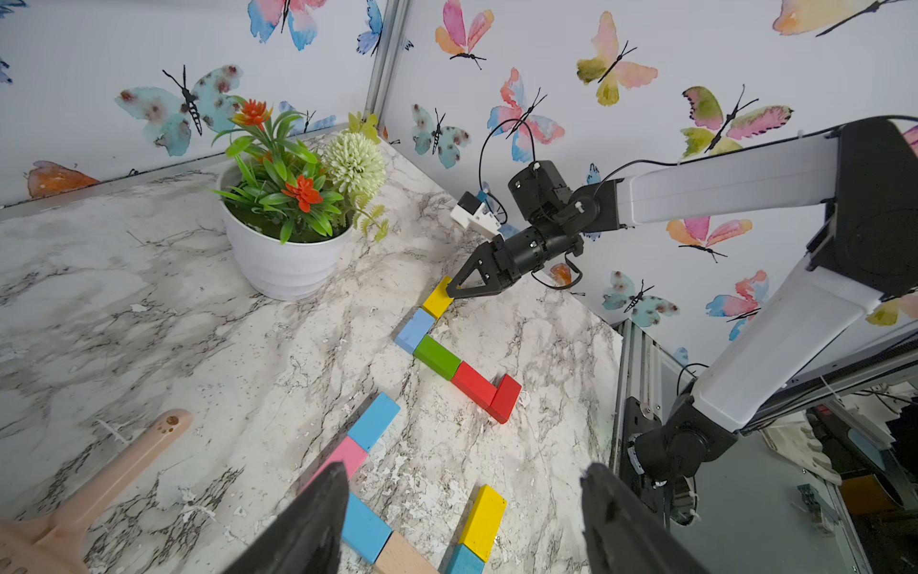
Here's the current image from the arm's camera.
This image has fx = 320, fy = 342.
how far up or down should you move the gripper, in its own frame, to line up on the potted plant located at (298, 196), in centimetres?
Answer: Move 3.0cm up.
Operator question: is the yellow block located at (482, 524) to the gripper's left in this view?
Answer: no
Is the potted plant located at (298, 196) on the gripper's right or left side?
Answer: The potted plant located at (298, 196)? left.
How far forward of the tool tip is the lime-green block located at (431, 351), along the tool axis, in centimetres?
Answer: About 28.8cm, forward only.
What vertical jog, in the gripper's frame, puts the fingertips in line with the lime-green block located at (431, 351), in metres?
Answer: The gripper should go 0.173m down.
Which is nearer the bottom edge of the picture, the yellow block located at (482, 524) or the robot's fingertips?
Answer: The yellow block located at (482, 524) is closer to the bottom edge than the robot's fingertips.
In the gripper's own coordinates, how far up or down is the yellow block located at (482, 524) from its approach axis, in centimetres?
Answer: Go 26.8cm down.
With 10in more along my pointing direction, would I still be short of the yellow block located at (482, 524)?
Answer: no
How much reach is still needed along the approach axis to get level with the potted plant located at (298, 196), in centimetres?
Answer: Around 23.2cm forward.
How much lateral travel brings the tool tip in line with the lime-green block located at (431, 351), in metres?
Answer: About 0.042m left, I think.
